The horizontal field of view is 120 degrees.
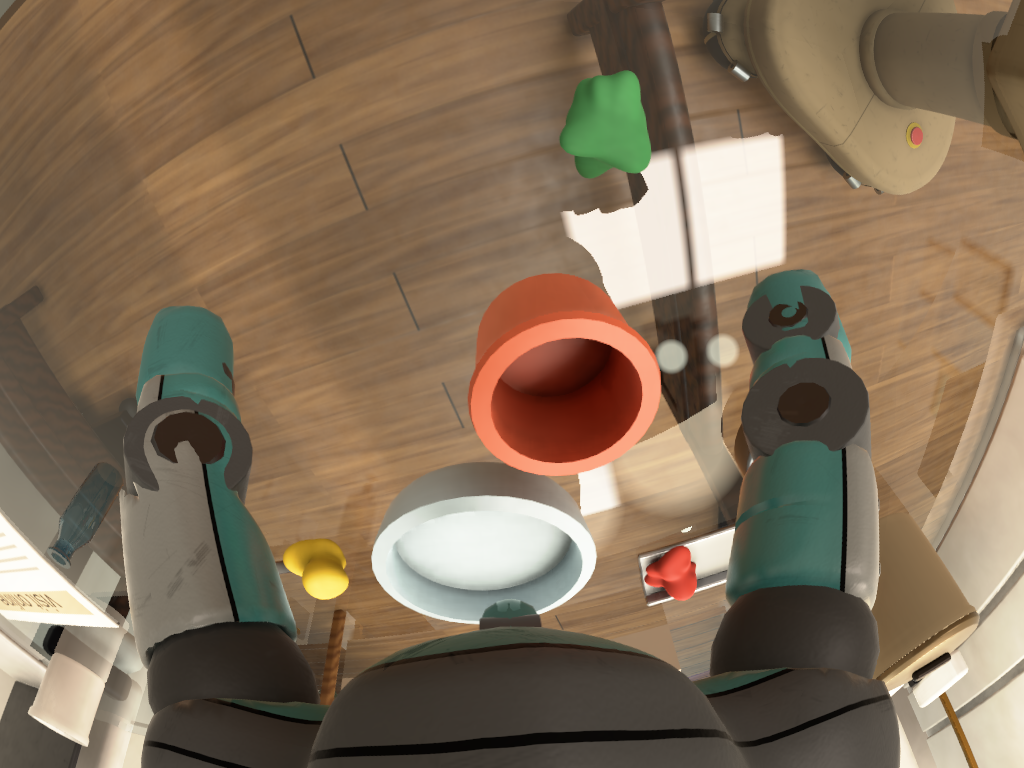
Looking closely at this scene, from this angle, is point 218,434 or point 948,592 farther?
point 948,592

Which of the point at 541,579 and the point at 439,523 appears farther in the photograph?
the point at 541,579

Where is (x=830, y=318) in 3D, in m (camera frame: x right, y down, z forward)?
(0.062, -0.013, 0.080)

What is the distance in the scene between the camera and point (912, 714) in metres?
2.404

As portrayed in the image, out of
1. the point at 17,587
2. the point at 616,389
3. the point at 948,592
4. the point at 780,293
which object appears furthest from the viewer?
the point at 17,587

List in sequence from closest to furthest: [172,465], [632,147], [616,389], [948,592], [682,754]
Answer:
1. [682,754]
2. [172,465]
3. [632,147]
4. [616,389]
5. [948,592]

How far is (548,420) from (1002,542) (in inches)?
96.08

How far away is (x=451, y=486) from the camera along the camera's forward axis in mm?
203

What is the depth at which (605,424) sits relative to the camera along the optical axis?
170mm

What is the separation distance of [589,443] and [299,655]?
0.127 meters

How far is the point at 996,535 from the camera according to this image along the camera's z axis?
129.6 cm

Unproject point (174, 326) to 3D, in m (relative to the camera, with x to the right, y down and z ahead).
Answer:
(-0.071, -0.012, 0.085)

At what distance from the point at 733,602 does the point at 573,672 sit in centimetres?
4.7

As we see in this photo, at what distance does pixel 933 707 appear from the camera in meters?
1.658

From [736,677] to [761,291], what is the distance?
3.20 inches

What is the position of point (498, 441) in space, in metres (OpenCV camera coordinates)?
(-0.004, 0.019, 0.156)

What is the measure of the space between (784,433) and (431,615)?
23.2 centimetres

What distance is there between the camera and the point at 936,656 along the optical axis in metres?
0.212

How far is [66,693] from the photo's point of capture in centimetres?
36.6

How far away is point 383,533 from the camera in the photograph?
0.675ft

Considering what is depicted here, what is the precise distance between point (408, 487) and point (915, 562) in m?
0.342

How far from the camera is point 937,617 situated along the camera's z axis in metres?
0.208

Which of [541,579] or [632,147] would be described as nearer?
[632,147]
